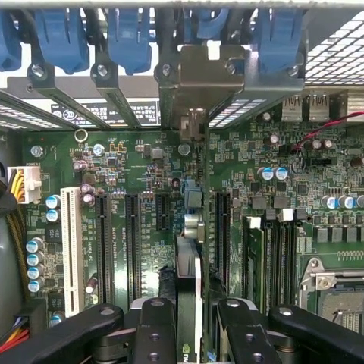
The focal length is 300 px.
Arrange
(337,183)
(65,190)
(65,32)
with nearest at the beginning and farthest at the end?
(65,32) < (65,190) < (337,183)

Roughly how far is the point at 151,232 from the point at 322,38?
0.15 metres

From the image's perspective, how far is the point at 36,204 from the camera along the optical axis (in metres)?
0.20

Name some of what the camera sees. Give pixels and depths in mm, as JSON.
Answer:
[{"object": "gpu", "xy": [188, 291], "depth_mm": 117}, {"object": "motherboard", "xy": [310, 174], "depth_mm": 211}]

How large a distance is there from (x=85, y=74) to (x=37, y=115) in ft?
0.21

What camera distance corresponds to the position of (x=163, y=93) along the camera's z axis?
0.11m

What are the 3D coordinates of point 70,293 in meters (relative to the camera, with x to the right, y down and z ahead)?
(-0.074, 0.074, 0.193)

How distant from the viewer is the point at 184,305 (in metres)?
0.12

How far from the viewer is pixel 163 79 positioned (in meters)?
0.10

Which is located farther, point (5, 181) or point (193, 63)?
point (5, 181)

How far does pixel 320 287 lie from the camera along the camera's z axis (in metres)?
0.21

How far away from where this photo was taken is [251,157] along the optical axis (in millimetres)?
208

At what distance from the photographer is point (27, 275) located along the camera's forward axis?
0.20 metres

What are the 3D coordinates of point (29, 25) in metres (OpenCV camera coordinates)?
(-0.044, -0.046, 0.085)

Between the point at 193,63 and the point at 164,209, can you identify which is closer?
the point at 193,63

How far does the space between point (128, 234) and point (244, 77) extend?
0.464 feet

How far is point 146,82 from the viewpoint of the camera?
99mm

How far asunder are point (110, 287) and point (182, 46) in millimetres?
169
